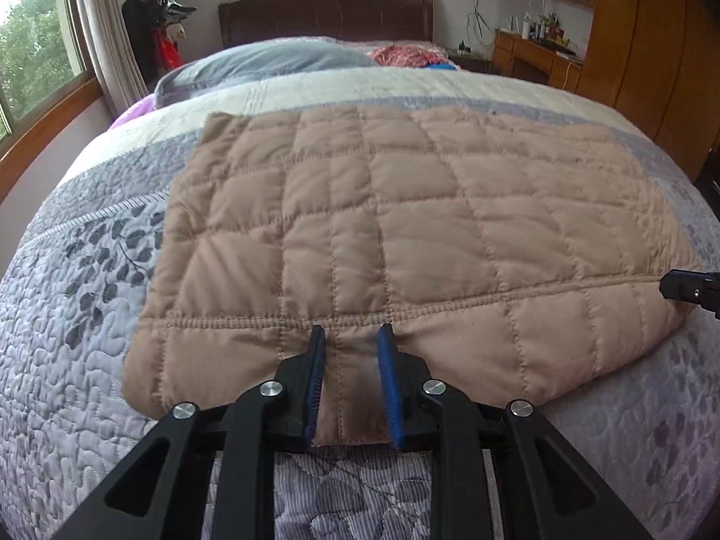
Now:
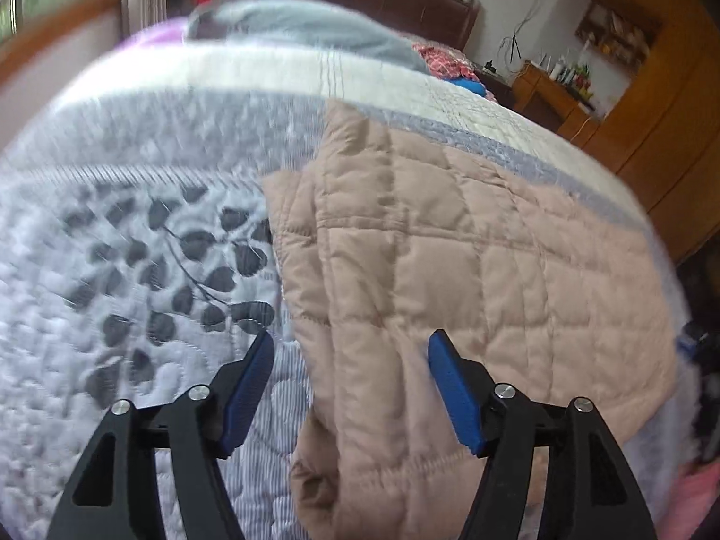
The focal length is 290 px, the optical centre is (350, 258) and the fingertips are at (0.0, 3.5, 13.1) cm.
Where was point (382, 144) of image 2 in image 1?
[236, 129]
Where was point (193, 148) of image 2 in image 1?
[142, 184]
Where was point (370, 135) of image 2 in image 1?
[228, 126]
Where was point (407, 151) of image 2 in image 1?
[257, 125]
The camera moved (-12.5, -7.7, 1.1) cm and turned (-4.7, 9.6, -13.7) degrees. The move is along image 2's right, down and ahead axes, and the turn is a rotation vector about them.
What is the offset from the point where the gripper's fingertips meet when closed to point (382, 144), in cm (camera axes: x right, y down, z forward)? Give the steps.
Match in image 1: (236, 129)
Lens distortion: too large to triangulate
Depth ≈ 18.6 cm
Right of the camera ≈ 2.2 cm
Down from the camera ≈ -7.8 cm
Offset = (right, down, depth) − fingertips = (2.2, -7.8, 18.6) − (0.0, 3.5, 13.1) = (2.2, -11.3, 5.5) cm
Would closing now pinch that exact spot? no
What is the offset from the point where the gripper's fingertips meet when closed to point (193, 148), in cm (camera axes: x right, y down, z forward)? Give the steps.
Match in image 1: (142, 184)
Lens distortion: too large to triangulate
Depth ≈ 21.0 cm
Right of the camera ≈ -13.5 cm
Down from the camera ≈ -9.5 cm
Offset = (right, down, depth) − fingertips = (-13.5, -9.5, 21.0) − (0.0, 3.5, 13.1) = (-13.5, -13.0, 7.9) cm
Would closing now pinch that exact spot? no
